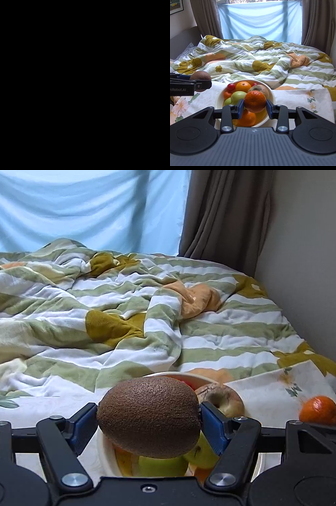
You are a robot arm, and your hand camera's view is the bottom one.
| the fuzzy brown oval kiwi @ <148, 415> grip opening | 2.2 inches |
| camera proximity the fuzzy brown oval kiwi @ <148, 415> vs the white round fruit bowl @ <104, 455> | The fuzzy brown oval kiwi |
